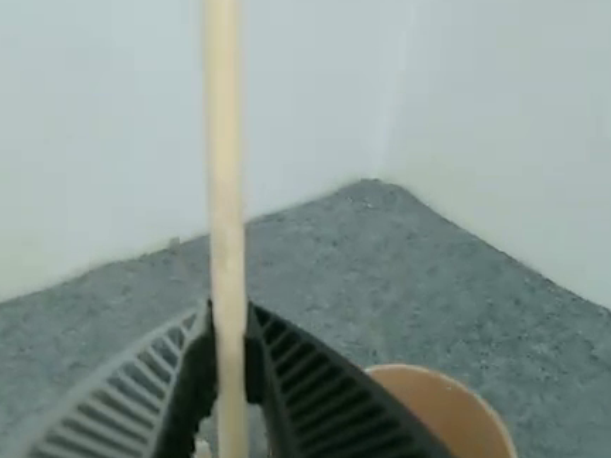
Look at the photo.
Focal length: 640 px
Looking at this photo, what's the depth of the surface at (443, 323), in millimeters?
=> Around 539 mm
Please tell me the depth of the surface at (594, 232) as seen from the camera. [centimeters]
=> Around 63.3 cm
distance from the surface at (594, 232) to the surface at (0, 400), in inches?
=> Around 20.9 in
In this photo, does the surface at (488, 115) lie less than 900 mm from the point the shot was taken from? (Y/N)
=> Y
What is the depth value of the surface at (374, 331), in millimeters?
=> Around 502 mm
